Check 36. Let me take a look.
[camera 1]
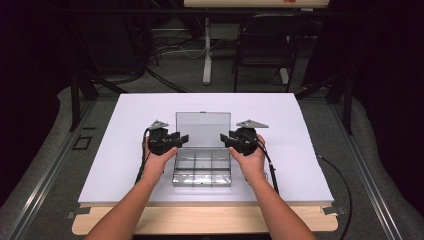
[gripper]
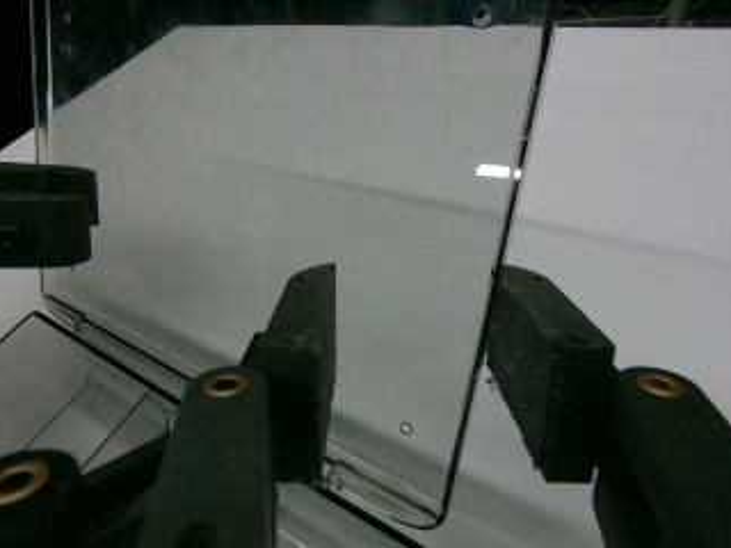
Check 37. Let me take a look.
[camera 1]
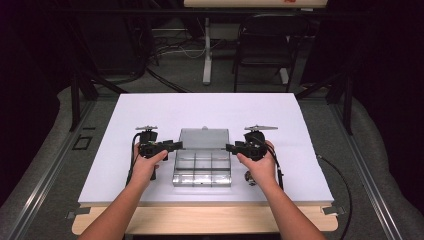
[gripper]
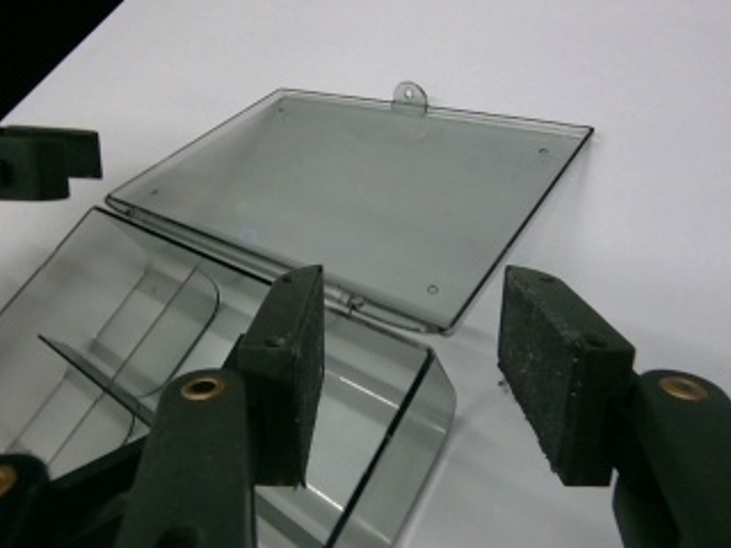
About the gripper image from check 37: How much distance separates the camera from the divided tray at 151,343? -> approx. 20.4cm
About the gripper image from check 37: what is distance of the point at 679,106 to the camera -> approx. 19.8cm
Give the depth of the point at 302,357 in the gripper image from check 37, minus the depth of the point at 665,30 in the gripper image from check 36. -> -23.0cm
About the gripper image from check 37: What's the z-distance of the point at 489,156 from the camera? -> approx. 21.9cm
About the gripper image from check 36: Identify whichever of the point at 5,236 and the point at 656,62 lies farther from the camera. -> the point at 656,62
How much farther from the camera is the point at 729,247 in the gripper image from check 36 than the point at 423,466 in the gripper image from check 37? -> 4.1cm
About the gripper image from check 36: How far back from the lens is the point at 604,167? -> approx. 24.0cm
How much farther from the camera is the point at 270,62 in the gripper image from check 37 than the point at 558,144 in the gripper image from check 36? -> 6.8cm
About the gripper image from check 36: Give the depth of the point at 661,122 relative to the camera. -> approx. 25.1cm
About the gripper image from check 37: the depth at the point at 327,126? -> approx. 27.0cm
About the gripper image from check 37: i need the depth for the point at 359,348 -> approx. 19.1cm
